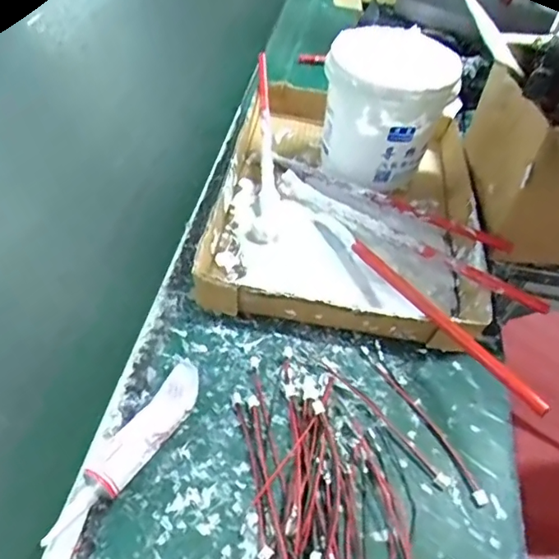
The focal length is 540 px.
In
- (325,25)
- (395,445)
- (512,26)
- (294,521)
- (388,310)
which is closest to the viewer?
(294,521)

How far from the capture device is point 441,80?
1.687 ft

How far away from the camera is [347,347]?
42.9 cm

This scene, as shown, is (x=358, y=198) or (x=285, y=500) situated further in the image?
(x=358, y=198)

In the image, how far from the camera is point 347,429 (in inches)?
14.87

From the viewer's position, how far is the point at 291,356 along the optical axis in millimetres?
417

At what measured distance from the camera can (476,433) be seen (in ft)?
1.275

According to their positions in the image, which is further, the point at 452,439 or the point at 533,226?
the point at 533,226

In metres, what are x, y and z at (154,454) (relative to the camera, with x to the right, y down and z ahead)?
(-0.082, 0.114, 0.350)

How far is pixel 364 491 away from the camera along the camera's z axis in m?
0.352

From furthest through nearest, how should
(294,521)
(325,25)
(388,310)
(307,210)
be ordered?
1. (325,25)
2. (307,210)
3. (388,310)
4. (294,521)

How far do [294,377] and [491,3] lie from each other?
2.229 feet

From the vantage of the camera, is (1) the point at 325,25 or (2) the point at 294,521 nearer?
(2) the point at 294,521

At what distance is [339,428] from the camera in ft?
1.243

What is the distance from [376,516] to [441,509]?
0.150 ft

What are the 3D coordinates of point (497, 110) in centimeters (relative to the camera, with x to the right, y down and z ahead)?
(21.5, -16.6, 52.9)

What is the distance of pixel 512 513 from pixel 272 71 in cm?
61.0

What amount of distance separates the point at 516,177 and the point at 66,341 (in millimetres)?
710

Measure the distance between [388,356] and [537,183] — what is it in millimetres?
182

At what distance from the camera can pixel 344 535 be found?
1.097 feet

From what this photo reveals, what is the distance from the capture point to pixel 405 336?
432mm

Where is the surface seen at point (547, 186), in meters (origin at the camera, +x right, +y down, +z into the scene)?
(0.206, -0.072, 0.413)

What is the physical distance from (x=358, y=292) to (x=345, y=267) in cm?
3.5
